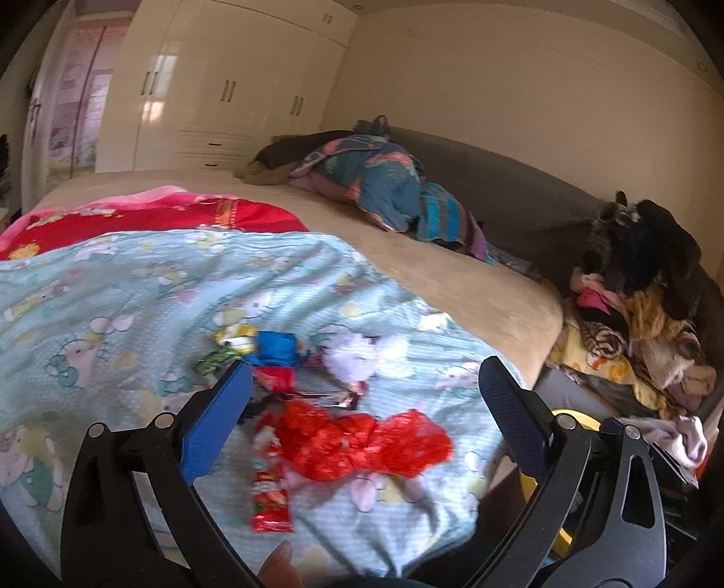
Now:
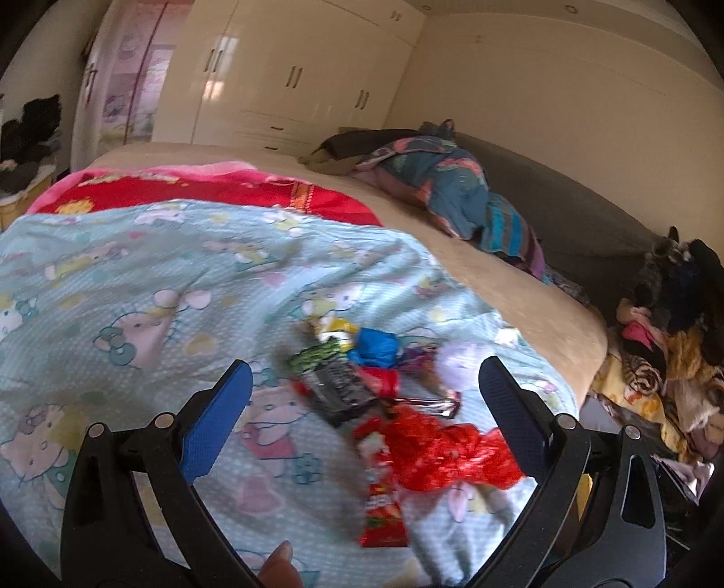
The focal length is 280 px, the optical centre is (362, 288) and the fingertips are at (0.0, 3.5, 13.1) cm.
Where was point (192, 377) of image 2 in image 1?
[117, 388]
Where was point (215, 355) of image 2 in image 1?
[134, 368]
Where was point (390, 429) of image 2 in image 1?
[281, 423]
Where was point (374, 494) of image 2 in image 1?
[258, 481]
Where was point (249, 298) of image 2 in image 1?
[162, 316]
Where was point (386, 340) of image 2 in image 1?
[281, 340]
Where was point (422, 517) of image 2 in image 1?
[318, 505]
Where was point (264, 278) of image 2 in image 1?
[178, 297]
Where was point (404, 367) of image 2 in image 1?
[306, 364]
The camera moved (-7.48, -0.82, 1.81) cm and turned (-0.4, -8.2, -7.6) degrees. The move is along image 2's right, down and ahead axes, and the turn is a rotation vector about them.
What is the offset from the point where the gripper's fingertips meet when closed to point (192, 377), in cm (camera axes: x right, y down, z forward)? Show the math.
Match in image 1: (117, 388)
Lens distortion: too large to triangulate
Depth ≈ 18.3 cm
Right of the camera ≈ -13.5 cm
Down from the camera ≈ 7.1 cm
Offset = (right, down, depth) - fingertips = (-13.5, 7.1, 18.3) - (0.0, 3.5, 13.1) = (-13.5, 3.6, 5.2) cm
Between the fingers? no
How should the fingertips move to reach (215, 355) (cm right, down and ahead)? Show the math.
Match in image 1: (134, 368)
Lens distortion: too large to triangulate
Depth ≈ 20.6 cm
Right of the camera ≈ -12.3 cm
Down from the camera ≈ 5.7 cm
Offset = (right, down, depth) - fingertips = (-12.3, 5.7, 20.6) - (0.0, 3.5, 13.1) = (-12.3, 2.2, 7.5) cm
Between the fingers? no
